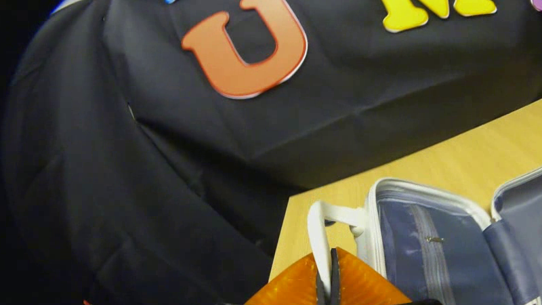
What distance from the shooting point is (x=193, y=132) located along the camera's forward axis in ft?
1.731

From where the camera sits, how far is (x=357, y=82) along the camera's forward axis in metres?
0.408

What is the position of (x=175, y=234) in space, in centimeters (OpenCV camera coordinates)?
(-26.2, 22.8, 48.0)

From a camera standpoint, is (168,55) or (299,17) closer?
(299,17)

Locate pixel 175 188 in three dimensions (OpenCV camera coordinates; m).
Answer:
(-0.257, 0.100, 0.524)

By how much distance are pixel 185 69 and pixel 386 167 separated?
1.909 feet

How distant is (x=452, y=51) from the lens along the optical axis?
293mm

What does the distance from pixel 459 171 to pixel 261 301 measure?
1.508ft

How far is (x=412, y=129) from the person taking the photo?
1.379 ft

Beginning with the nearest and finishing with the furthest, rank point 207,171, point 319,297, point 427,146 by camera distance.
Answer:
point 319,297, point 427,146, point 207,171

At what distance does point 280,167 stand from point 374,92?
0.306 meters

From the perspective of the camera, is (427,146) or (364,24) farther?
(427,146)

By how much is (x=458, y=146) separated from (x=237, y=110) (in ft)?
1.808

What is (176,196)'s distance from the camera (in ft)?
1.694

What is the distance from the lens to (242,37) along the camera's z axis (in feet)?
1.389

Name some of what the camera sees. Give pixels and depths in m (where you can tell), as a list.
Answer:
- wooden table (494, 143): 0.297 m
- small white suitcase (440, 245)

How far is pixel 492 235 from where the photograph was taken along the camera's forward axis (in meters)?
0.136

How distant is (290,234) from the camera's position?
44.8 centimetres
